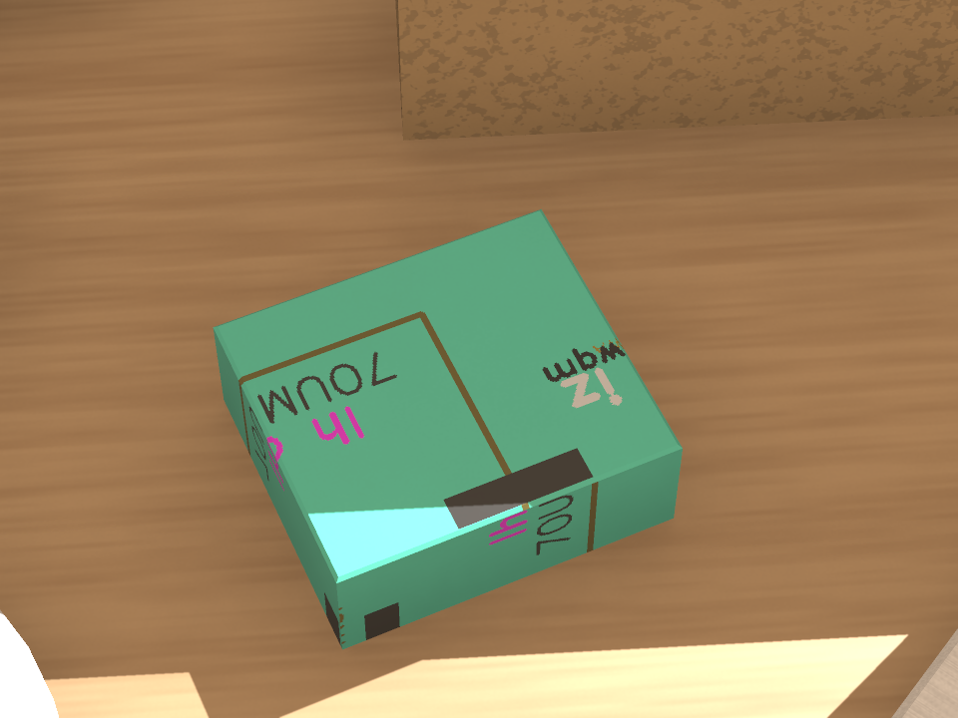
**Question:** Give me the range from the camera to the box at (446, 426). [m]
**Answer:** about 0.520 meters

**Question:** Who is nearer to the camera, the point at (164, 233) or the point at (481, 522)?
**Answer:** the point at (481, 522)

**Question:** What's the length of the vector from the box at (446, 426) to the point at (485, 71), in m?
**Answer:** about 0.102 meters

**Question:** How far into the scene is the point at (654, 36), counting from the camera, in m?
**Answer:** about 0.576 meters

